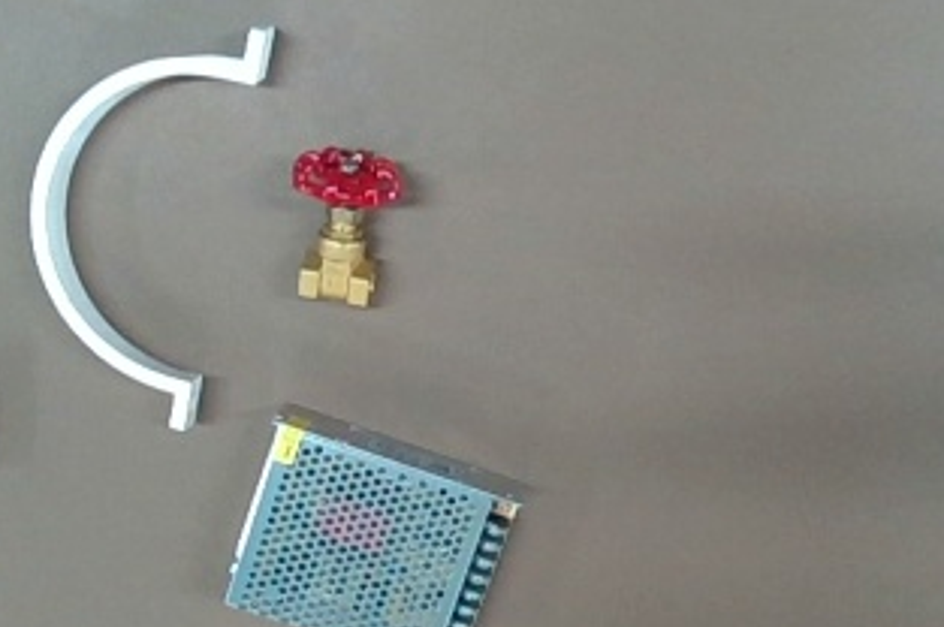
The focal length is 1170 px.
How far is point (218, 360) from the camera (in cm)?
59.3
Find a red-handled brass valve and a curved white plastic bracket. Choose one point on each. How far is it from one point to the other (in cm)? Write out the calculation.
Red-handled brass valve: pixel (351, 182), depth ≈ 53.8 cm
Curved white plastic bracket: pixel (76, 128), depth ≈ 54.5 cm
Difference across the image ≈ 13.3 cm
Depth difference = 54.5 - 53.8 = 0.7 cm
Distance = sqrt(difference across the image^2 + depth difference^2) = sqrt(13.3^2 + 0.7^2) = 13.3 cm
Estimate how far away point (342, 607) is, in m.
0.596
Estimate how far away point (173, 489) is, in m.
0.605
